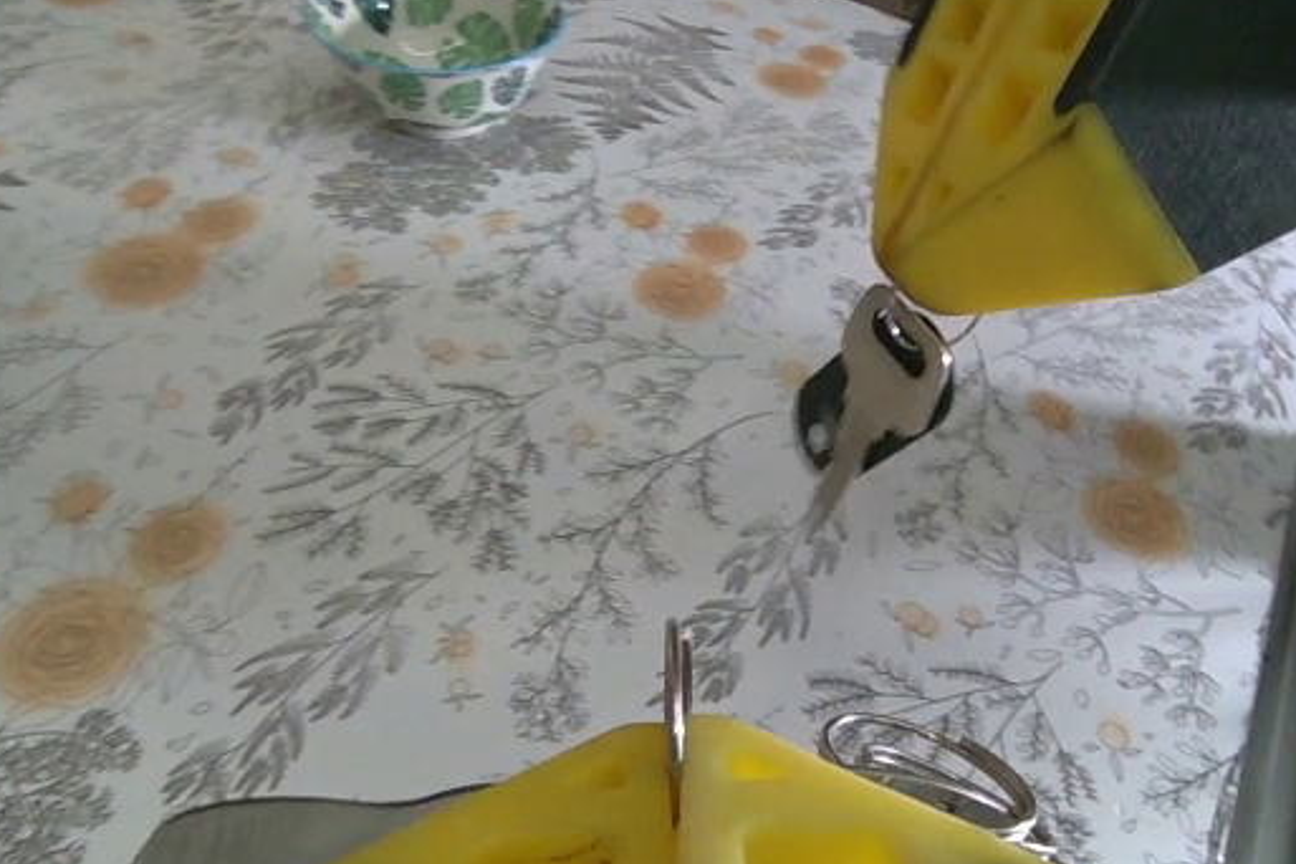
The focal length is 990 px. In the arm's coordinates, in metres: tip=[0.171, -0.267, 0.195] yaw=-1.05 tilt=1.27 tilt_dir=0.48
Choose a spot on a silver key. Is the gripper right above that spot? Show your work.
Silver key: at (885, 397)
Going straight down, the gripper lands: below the image
Gap right in the image ~ 0.036 m
Gap up in the image ~ 0.074 m
Image right, in the arm's axes = (cos(yaw), sin(yaw)) = (cos(-1.05), sin(-1.05)) = (0.498, -0.867)
Image up, in the arm's axes = (-sin(yaw), cos(yaw)) = (0.867, 0.498)
Move = gap right * image right + gap up * image up = 0.036 * (0.498, -0.867) + 0.074 * (0.867, 0.498) = (0.082, 0.006) m
Goal = tip + move = (0.171, -0.267) + (0.082, 0.006) = (0.253, -0.261) m
Distance to move = sqrt(0.082**2 + 0.006**2) = 0.082 m
Lined up (within 0.02 m)? 0.082 >= 0.02, so no
